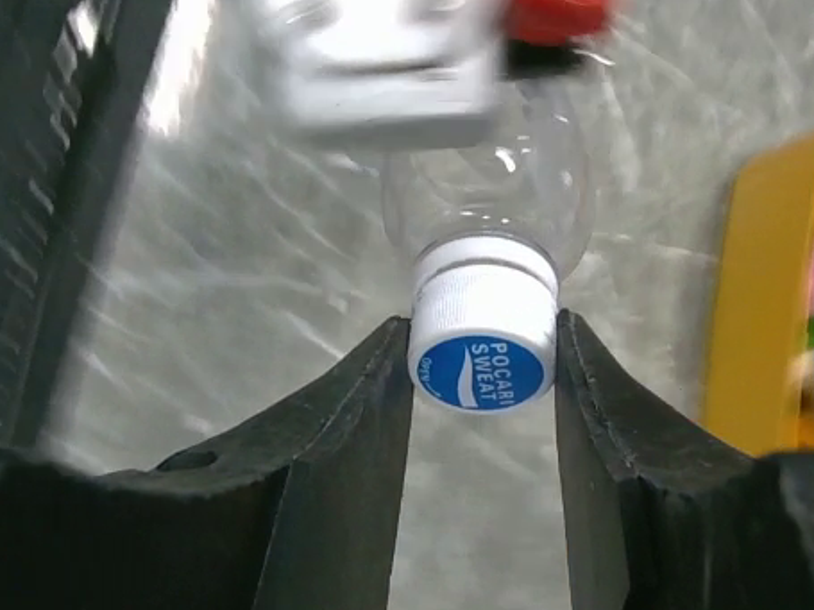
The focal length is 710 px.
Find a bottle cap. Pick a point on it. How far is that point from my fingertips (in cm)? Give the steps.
Where the fingertips would meet: at (481, 330), depth ≈ 14.9 cm
Bottle cap: at (483, 326), depth ≈ 12.4 cm
Ahead = object depth - fingertip depth = 12.4 - 14.9 = -2.5 cm
Right of the fingertips ≈ 0.1 cm
Down from the fingertips ≈ -0.4 cm
Straight-line distance = √(ahead² + right² + down²) = √((-2.5)² + 0.1² + (-0.4)²) = 2.5 cm
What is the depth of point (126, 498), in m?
0.043
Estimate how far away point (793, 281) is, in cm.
41.4
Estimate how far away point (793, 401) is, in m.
0.403
